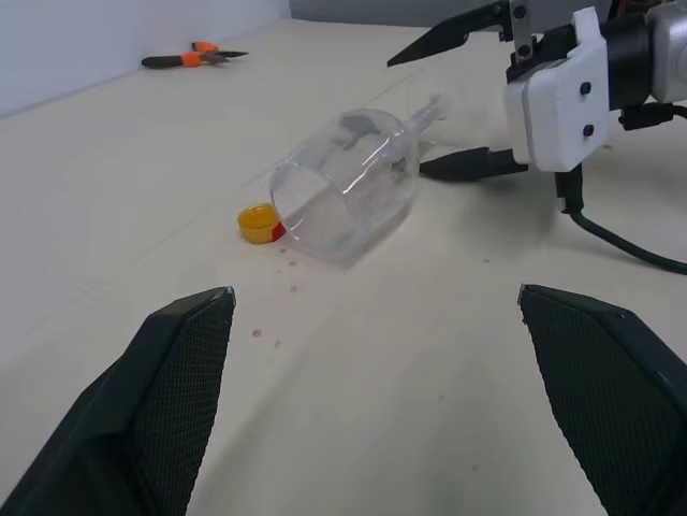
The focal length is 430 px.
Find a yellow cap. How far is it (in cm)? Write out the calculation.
Location: (261, 226)
Endpoints: (242, 234), (277, 216)
Span in the image = √((277 - 242)² + (234 - 216)²) = 39 px
Physical span ≈ 2.5 cm
Distance from the camera = focal length · physical span / span in the image = 430 · 2.5 / 39 = 27.6 cm
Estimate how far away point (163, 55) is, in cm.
61.2
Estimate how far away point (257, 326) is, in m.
0.218
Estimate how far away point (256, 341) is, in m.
0.210
